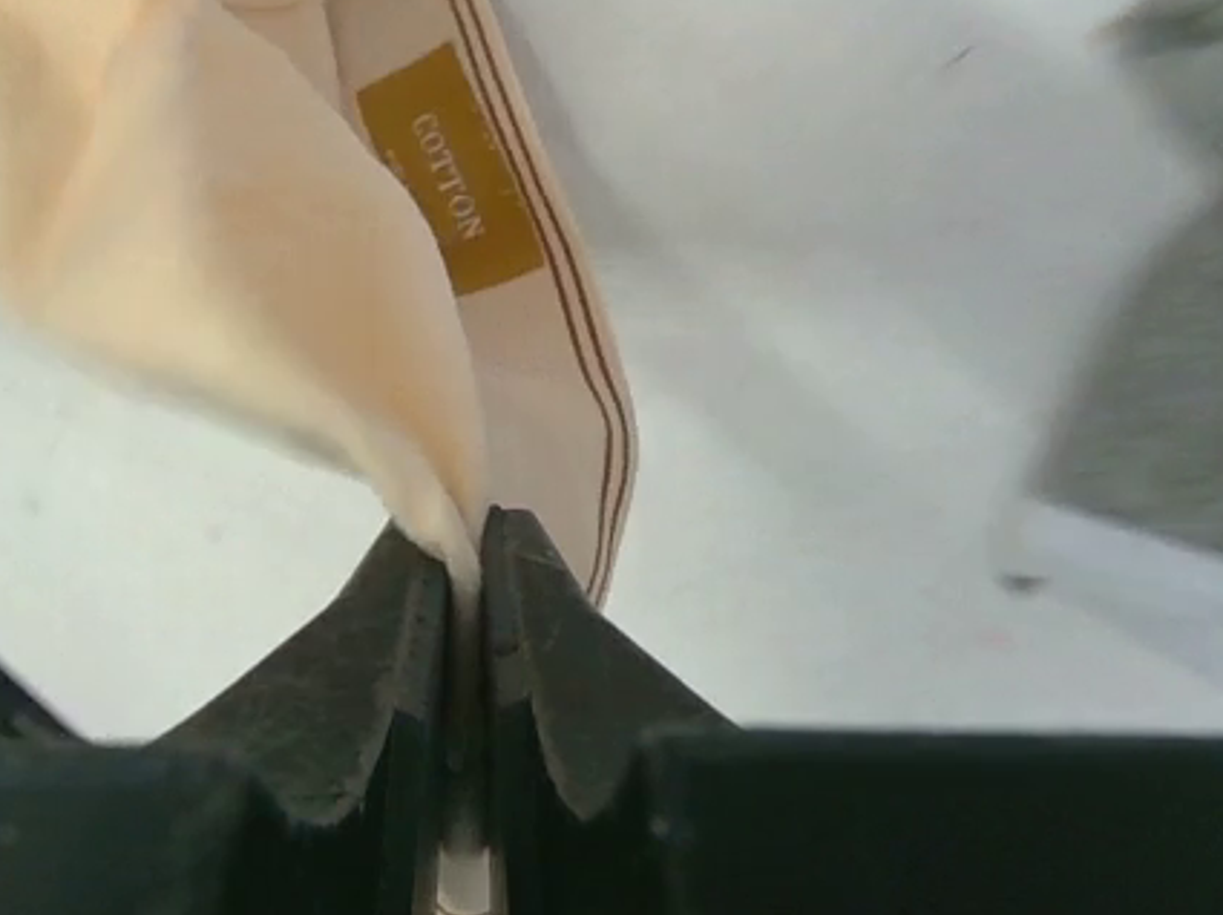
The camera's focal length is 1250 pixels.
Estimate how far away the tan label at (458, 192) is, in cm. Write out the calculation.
Real size ≈ 5.0 cm
Edges: (401, 69), (500, 283)
Size in pixels = √((500 − 401)² + (283 − 69)²) = 236 px
Depth = focal length × real size ÷ size in pixels = 1250 × 5.0 ÷ 236 = 26.5 cm
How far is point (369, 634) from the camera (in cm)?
10.0
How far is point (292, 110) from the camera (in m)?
0.148
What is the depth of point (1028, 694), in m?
0.306
